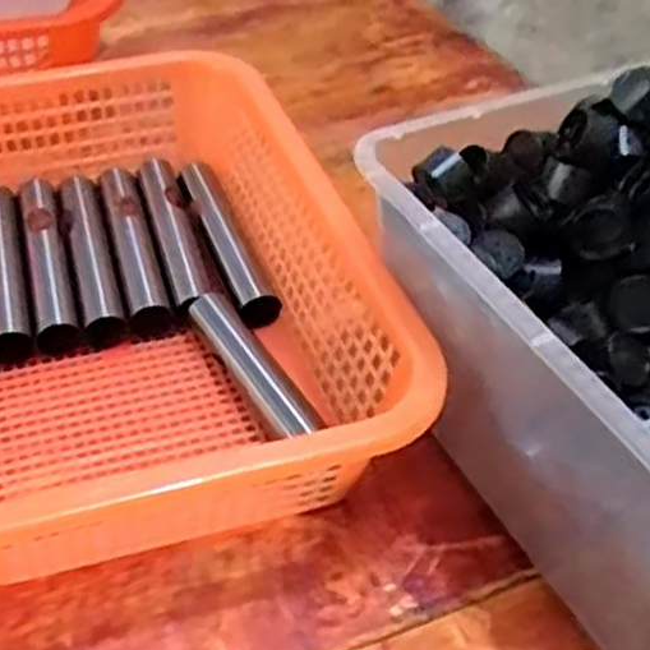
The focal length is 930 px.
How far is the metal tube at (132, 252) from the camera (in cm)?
58.4
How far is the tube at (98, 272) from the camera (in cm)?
57.1
